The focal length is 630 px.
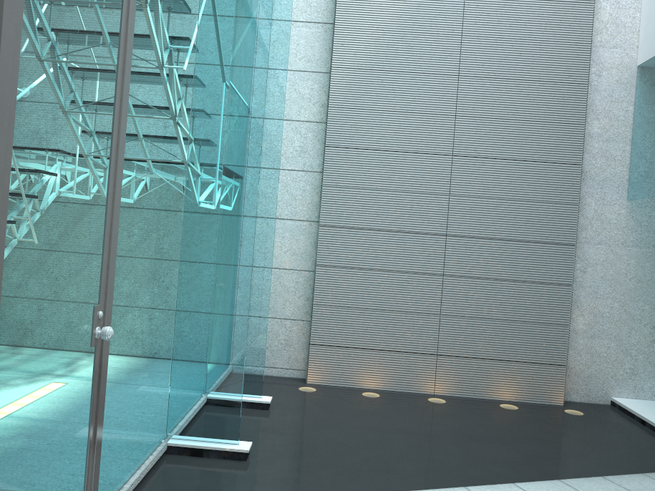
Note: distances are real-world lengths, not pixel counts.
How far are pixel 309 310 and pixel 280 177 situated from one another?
1106mm

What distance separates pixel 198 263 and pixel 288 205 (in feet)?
6.41

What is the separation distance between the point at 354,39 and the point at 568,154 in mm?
1880

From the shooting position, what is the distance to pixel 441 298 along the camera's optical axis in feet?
16.4

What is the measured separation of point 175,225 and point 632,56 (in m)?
3.99

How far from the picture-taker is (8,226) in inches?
62.0

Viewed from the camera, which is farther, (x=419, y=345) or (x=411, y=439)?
(x=419, y=345)

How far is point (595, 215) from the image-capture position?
5089 mm

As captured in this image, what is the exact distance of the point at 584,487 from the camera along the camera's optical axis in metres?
3.07

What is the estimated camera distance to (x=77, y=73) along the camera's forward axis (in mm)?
1893

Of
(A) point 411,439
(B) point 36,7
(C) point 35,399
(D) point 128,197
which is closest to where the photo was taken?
(B) point 36,7

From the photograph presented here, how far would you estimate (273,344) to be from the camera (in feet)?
16.9

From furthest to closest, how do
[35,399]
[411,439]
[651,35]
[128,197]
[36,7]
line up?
[651,35], [411,439], [128,197], [35,399], [36,7]

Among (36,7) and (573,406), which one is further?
(573,406)

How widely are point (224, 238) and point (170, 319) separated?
488mm

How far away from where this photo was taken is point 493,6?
4.90 meters

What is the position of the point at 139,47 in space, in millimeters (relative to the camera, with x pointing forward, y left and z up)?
(2408, 719, 758)

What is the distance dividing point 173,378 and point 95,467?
99 centimetres

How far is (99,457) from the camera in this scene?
2.32 meters

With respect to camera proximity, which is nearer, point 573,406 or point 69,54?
point 69,54

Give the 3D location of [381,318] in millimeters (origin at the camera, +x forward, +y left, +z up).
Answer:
(4950, -422, -564)

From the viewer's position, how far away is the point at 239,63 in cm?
324

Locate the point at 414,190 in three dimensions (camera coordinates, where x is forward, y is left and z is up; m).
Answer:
(4.93, -0.68, 0.43)
